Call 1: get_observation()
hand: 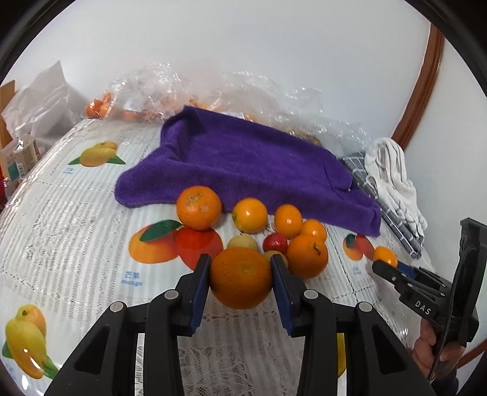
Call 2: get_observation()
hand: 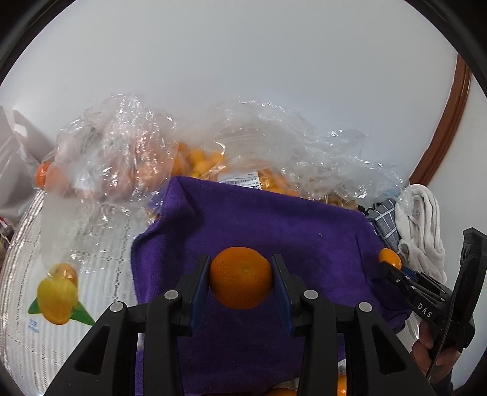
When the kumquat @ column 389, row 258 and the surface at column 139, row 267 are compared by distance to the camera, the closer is the surface at column 139, row 267.
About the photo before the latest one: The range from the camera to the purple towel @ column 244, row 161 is 10.9 inches.
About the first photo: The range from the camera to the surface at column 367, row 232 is 10.2 inches.
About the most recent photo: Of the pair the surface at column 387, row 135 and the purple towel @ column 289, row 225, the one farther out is the surface at column 387, row 135.
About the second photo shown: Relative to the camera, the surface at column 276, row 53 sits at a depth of 8.3 inches.
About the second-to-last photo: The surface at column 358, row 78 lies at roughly 14.6 inches from the camera.
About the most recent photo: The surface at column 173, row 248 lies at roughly 6.3 inches from the camera.
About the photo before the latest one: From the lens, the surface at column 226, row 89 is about 13.2 inches away.
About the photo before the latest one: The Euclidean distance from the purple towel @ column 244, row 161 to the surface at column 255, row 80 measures 9.1 inches.
